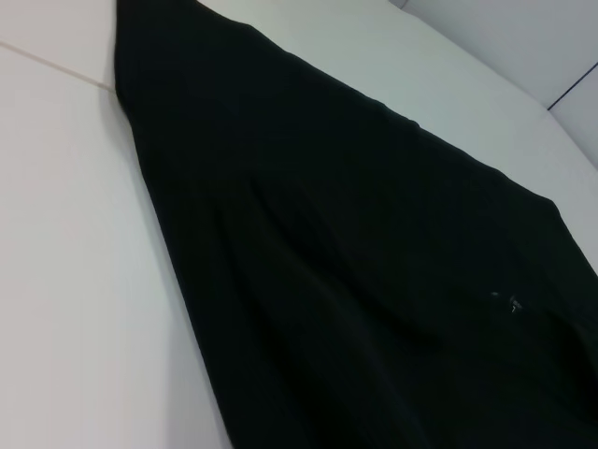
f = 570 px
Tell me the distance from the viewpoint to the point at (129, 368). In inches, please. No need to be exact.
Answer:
8 in
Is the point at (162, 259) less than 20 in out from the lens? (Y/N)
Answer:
Y
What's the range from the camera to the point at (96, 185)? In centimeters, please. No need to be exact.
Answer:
25 cm
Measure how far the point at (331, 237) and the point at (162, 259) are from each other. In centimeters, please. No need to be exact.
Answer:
11 cm
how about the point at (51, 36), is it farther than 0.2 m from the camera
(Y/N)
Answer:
Y
